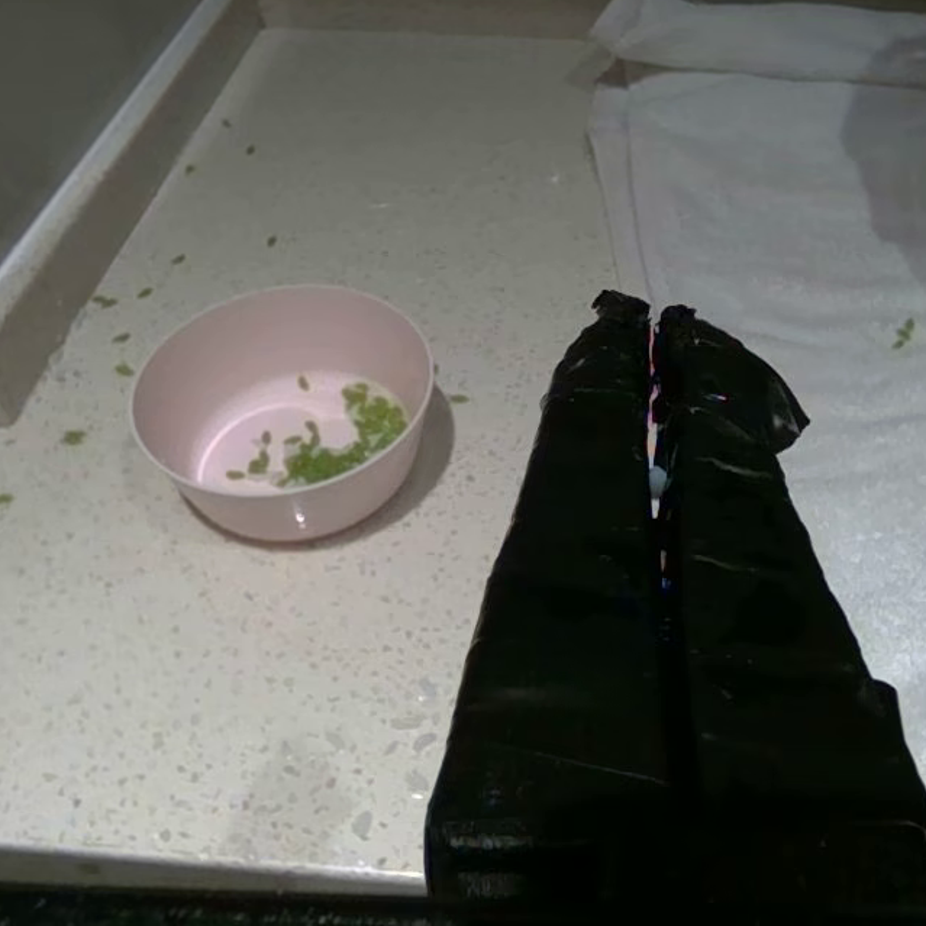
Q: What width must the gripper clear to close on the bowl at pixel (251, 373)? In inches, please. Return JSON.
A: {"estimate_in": 4.7}
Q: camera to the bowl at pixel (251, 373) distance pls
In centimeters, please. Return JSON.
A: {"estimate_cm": 42.3}
